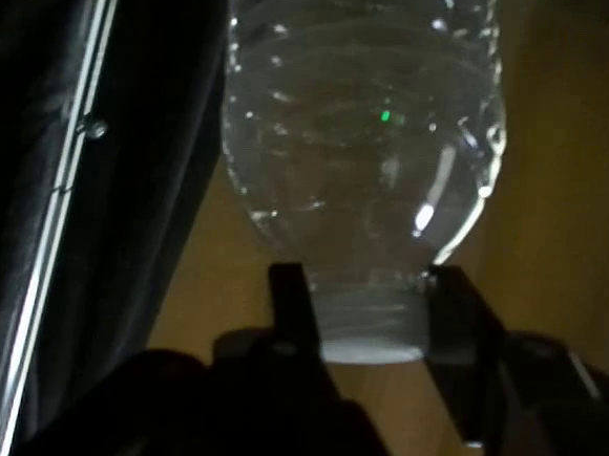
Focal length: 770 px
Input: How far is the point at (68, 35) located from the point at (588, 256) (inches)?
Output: Around 31.2 inches.
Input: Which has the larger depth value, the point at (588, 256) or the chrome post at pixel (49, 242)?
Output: Looks like the point at (588, 256).
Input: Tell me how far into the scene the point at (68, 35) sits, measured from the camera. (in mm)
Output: 297 millimeters, roughly.
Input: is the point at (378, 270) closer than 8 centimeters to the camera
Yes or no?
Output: no
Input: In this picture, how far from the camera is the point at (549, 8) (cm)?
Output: Its depth is about 94.1 centimeters.
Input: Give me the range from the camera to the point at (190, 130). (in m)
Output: It's 0.332 meters away.
